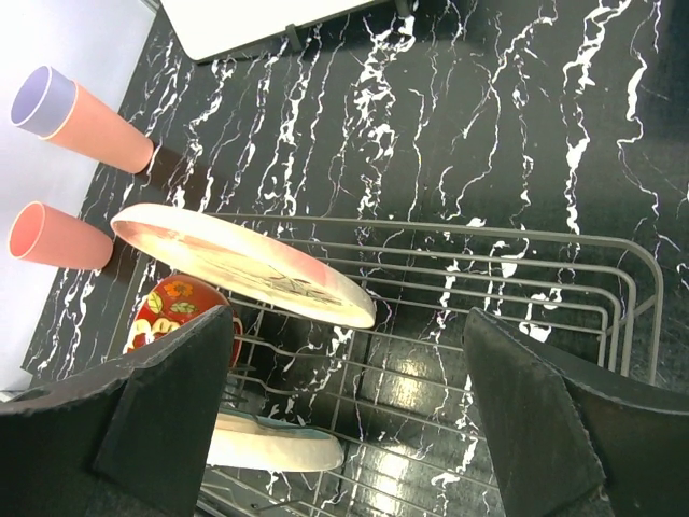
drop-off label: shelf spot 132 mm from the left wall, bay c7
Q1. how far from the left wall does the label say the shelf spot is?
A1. the label says it's 132 mm from the left wall.

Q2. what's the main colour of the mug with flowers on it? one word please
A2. red

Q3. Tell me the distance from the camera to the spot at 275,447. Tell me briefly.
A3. About 234 millimetres from the camera.

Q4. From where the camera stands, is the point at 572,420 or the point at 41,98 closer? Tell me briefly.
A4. That's the point at 572,420.

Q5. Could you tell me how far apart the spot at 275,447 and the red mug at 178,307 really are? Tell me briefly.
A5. My estimate is 170 millimetres.

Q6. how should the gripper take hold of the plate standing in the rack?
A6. gently, by its rim

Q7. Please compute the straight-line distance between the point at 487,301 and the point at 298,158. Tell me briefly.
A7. approx 273 millimetres

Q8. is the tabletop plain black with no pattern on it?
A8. no, the black tabletop has white marble-like veins running across it.

